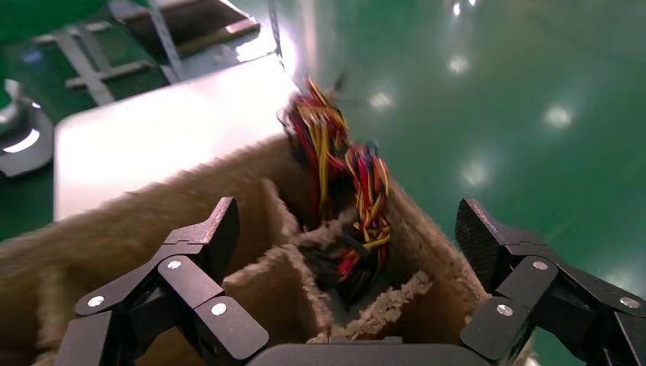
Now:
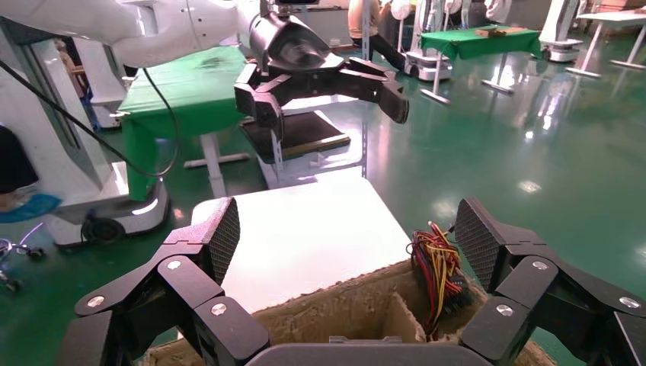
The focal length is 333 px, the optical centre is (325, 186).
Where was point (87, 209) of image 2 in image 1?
out of view
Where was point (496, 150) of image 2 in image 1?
[423, 26]
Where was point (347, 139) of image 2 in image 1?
[255, 25]
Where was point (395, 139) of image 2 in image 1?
[318, 22]
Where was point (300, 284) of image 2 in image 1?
hidden
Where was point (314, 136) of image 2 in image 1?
[213, 25]
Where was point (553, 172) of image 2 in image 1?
[478, 44]
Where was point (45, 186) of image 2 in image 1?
out of view
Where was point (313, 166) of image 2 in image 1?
[219, 61]
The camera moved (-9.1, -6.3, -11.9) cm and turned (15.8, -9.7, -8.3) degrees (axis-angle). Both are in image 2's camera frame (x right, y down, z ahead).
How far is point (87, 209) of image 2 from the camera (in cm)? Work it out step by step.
Same point in image 1: out of view, so can't triangulate
Depth ≈ 169.5 cm
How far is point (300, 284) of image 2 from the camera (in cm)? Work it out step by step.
Same point in image 1: hidden, so can't triangulate
Depth ≈ 78.3 cm
